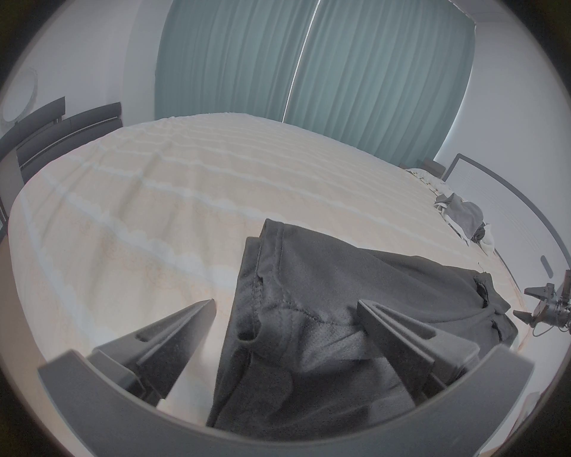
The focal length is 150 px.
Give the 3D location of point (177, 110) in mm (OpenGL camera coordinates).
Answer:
(-1272, 1389, -1306)

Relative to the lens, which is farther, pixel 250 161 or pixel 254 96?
pixel 254 96

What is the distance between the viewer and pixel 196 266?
0.337 feet

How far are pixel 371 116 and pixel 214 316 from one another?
180.4 centimetres

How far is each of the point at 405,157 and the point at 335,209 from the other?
188.4 centimetres

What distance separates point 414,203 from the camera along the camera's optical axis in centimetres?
39.3

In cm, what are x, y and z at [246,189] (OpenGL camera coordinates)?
(-4.9, 5.0, -19.2)

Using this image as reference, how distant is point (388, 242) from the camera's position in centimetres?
19.0

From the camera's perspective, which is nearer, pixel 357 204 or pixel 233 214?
pixel 233 214

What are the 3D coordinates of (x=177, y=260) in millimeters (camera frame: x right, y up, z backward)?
(-81, -24, -100)

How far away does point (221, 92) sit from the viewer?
3.885 ft

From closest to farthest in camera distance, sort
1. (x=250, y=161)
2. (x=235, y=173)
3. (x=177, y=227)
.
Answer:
(x=177, y=227), (x=235, y=173), (x=250, y=161)

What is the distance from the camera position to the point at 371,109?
1.123 meters

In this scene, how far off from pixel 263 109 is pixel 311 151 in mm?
1276

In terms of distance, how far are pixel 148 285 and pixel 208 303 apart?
1.91 inches

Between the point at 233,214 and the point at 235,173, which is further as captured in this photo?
the point at 235,173

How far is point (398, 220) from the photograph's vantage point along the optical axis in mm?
257

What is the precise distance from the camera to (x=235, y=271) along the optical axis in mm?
110

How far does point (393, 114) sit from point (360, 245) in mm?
1772

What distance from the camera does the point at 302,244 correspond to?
12.8 centimetres

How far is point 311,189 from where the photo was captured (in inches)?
9.35

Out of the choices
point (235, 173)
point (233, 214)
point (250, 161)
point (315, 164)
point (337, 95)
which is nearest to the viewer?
point (233, 214)
